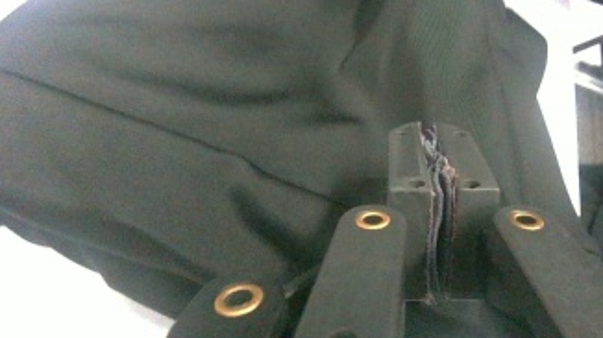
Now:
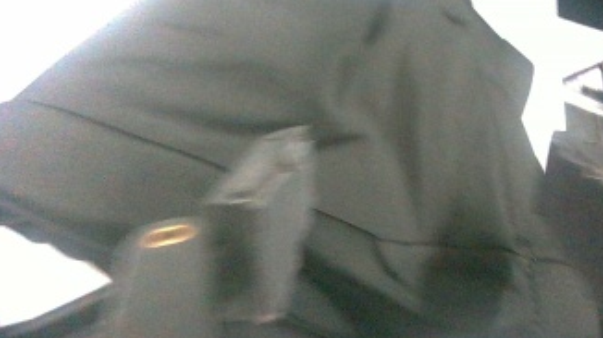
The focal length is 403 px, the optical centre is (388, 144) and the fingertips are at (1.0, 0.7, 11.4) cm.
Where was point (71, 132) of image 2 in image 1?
[32, 102]
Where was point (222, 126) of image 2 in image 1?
[210, 100]
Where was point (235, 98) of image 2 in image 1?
[224, 68]
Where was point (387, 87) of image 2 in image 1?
[387, 58]
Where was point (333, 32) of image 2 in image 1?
out of view
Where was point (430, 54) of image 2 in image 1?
[434, 18]
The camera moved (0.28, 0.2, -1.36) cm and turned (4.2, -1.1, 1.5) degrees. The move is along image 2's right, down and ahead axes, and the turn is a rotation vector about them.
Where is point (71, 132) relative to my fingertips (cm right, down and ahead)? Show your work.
Match in image 1: (32, 102)
Lens distortion: small
Corrected for the turn = (32, 102) rotated by (-4.2, 1.1, -1.5) degrees = (46, 141)
Disparity in x = 46 - 71 = -25 px
Pixels from centre = 46 - 388 = -342 px
Depth = (focal length × move right - pixels from centre × move ahead) / disparity = (403 × 0.28 - (-342) × (-1.36)) / (-25) = (112.84 - 465.12) / (-25) = -352.28 / (-25) = 14.1 cm
Right of the camera = (x - centre x) × depth / focal length = (71 - 388) × 14.1 / 403 = -11.1 cm
Down from the camera = (y - centre y) × depth / focal length = (132 - 144) × 14.1 / 403 = -0.4 cm
From the fingertips = (right, down, depth) - fingertips = (-11.1, -0.4, 14.1) - (1.0, 0.7, 11.4) = (-12.1, -1.1, 2.7) cm
Between the fingers? no
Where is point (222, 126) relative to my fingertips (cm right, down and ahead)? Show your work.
Match in image 1: (210, 100)
Lens distortion: small
Corrected for the turn = (210, 100) rotated by (-4.2, 1.1, -1.5) degrees = (219, 134)
Disparity in y = 134 - 126 = 8 px, too small to triangulate
Depth ≈ 15.5 cm
Right of the camera = (x - centre x) × depth / focal length = (222 - 388) × 15.5 / 403 = -6.4 cm
Down from the camera = (y - centre y) × depth / focal length = (126 - 144) × 15.5 / 403 = -0.7 cm
From the fingertips = (right, down, depth) - fingertips = (-6.4, -0.7, 15.5) - (1.0, 0.7, 11.4) = (-7.4, -1.4, 4.1) cm
Between the fingers? no
